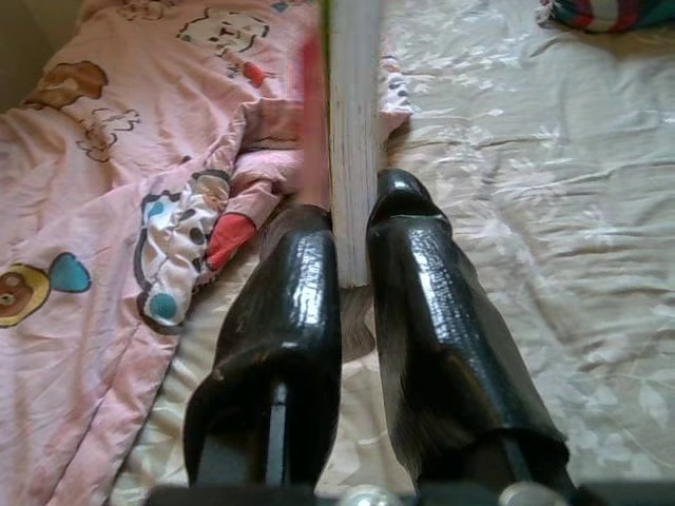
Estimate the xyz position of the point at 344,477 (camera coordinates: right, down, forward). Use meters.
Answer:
(0.009, 0.189, 0.347)

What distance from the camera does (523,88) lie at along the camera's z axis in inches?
27.94

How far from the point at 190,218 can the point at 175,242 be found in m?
0.034

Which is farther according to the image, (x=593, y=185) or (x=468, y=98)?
(x=468, y=98)

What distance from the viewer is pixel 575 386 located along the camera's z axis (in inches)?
15.21

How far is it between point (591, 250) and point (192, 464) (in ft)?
1.727

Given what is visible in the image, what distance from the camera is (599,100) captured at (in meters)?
0.671

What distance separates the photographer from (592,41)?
0.777 metres

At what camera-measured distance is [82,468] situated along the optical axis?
350mm

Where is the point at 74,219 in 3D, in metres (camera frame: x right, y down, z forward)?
(-0.293, -0.032, 0.477)

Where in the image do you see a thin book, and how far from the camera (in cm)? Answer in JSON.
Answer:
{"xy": [352, 116], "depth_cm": 7.4}

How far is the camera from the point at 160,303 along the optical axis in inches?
17.03

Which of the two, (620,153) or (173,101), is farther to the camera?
(173,101)

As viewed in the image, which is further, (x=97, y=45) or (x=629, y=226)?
(x=97, y=45)

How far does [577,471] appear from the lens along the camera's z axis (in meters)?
0.342

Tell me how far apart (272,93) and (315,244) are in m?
0.693

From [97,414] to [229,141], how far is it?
33.4 cm

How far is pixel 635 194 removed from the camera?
0.537 metres
